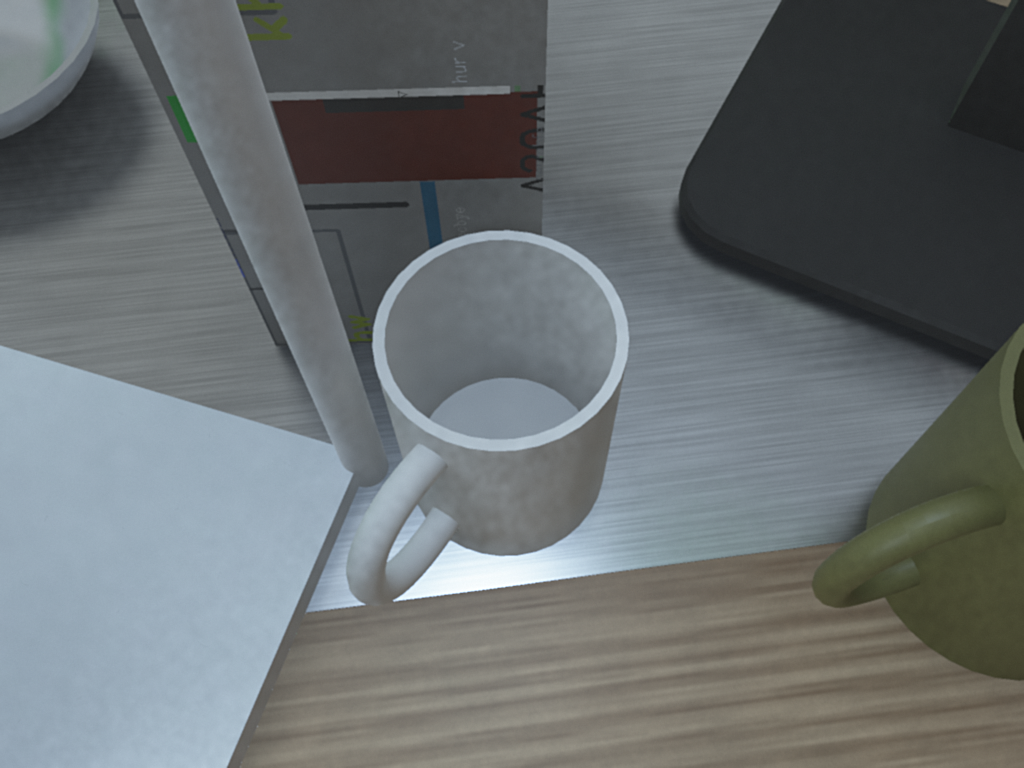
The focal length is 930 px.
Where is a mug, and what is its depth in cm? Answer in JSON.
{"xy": [492, 376], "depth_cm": 31.7}
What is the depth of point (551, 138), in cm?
37.4
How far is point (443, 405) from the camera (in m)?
0.314
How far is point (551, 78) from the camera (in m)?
0.390
